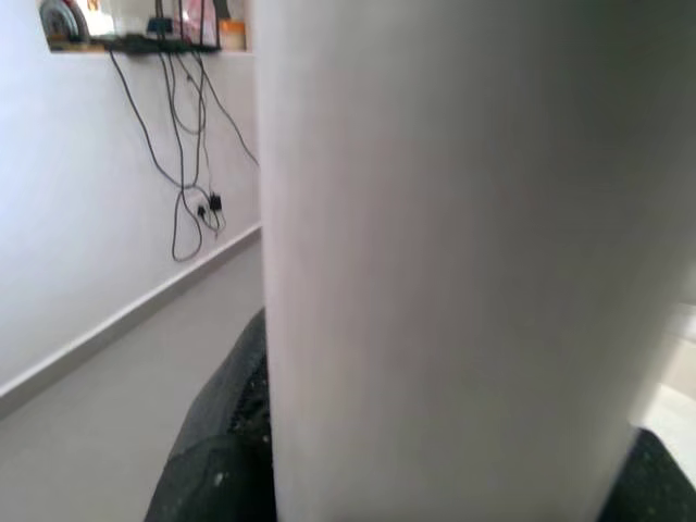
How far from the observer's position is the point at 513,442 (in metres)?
0.057

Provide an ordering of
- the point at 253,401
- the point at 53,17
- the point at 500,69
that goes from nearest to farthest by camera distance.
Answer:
the point at 500,69 → the point at 253,401 → the point at 53,17

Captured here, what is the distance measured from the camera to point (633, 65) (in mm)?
41

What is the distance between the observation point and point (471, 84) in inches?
1.67

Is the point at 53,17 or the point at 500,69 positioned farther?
the point at 53,17

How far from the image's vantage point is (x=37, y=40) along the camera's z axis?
0.927 metres

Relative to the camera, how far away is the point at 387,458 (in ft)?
0.190

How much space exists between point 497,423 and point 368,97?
0.042 m

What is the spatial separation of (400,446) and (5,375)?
1.297 meters

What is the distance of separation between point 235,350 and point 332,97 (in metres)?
0.052

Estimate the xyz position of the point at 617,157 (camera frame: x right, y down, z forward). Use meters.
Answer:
(0.027, -0.010, 0.043)

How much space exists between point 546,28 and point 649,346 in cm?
4.2

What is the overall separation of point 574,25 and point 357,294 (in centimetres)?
3.5

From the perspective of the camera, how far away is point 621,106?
0.042 metres

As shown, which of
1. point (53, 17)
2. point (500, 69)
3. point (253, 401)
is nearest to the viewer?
point (500, 69)

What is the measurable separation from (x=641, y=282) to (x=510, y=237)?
0.018m

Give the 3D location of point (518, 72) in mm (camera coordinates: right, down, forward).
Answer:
(16, -18, 42)

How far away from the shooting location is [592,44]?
0.132ft

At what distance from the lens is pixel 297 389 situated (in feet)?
0.197

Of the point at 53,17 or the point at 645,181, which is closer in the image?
the point at 645,181

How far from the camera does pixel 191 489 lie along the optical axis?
60mm

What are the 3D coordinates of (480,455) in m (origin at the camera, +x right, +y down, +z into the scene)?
(0.017, 0.025, 0.057)

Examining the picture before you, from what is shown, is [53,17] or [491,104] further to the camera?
[53,17]
